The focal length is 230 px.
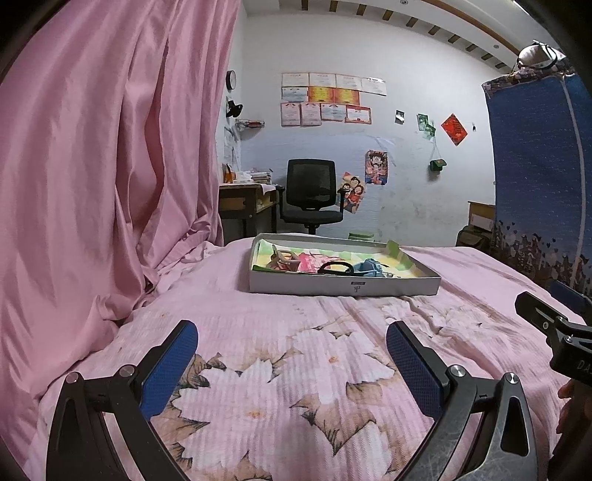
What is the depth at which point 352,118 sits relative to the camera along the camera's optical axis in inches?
78.14

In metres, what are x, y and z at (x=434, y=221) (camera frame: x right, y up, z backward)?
(1.629, 0.421, -2.237)

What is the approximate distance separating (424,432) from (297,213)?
1.833 m

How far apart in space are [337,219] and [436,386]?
1.765 meters

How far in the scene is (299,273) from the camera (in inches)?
12.78

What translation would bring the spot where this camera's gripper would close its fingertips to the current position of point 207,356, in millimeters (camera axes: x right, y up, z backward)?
(-73, -50, -43)

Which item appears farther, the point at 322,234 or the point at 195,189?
the point at 322,234

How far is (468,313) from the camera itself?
0.279 m

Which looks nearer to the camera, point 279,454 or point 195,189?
point 279,454

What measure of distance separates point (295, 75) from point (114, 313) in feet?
8.498

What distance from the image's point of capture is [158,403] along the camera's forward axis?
0.061m

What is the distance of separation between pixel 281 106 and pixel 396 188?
148.4cm

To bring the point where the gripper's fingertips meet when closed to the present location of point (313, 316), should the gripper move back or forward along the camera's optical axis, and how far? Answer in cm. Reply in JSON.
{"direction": "forward", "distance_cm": 12.6}

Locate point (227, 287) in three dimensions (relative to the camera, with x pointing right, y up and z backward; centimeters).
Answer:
(-9.9, -4.5, -33.5)

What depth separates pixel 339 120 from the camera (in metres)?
2.000

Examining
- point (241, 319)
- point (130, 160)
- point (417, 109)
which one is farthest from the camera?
point (417, 109)

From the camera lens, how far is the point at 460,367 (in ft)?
0.200

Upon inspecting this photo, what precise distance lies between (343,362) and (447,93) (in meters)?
3.250

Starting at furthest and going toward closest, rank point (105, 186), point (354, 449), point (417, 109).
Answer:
point (417, 109)
point (105, 186)
point (354, 449)

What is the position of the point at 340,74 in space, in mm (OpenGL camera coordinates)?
(514, 1979, -1834)

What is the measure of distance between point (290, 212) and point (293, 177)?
383 millimetres

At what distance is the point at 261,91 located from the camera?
1.926 m

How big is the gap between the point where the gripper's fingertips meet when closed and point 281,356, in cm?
7.0

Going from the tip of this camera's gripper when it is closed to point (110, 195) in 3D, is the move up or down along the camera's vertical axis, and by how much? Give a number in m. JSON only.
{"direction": "up", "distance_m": 0.172}

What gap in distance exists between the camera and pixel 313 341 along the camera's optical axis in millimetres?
200

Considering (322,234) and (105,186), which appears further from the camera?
(322,234)

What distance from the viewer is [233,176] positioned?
1.700 m
